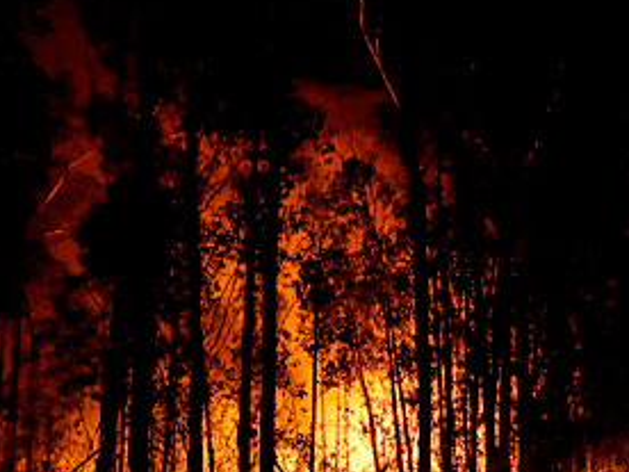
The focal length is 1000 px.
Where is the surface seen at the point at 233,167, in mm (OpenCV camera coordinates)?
(-1183, -998, 14888)

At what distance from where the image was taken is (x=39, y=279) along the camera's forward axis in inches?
763

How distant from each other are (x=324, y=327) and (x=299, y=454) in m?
4.60

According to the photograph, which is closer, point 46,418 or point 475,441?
point 475,441

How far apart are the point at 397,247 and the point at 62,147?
584cm

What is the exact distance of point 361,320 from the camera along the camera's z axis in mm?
17501

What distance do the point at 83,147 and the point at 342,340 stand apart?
17.8 ft

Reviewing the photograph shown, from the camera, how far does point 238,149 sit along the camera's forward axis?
1481 centimetres

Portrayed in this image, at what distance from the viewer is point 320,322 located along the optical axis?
1739 cm

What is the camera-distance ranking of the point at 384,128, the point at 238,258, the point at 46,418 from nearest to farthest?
the point at 238,258 → the point at 384,128 → the point at 46,418

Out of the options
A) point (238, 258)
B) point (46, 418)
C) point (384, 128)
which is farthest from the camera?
point (46, 418)

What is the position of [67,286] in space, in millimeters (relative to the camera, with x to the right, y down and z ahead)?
(-4386, 908, 18088)

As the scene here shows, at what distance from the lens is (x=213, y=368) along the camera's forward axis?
18463 mm

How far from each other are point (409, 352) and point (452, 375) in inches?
37.8

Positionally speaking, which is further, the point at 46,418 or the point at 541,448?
the point at 46,418

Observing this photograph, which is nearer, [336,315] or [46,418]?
[336,315]

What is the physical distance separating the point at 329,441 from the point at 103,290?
988 cm

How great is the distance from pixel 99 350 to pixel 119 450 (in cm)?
177

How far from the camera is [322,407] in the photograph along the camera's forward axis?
22.0m

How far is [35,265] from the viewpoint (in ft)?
60.4

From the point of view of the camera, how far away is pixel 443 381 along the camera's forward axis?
15.6 metres

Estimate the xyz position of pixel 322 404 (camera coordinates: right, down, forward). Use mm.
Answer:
(186, 3844, 22591)

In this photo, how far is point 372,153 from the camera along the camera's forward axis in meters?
18.2
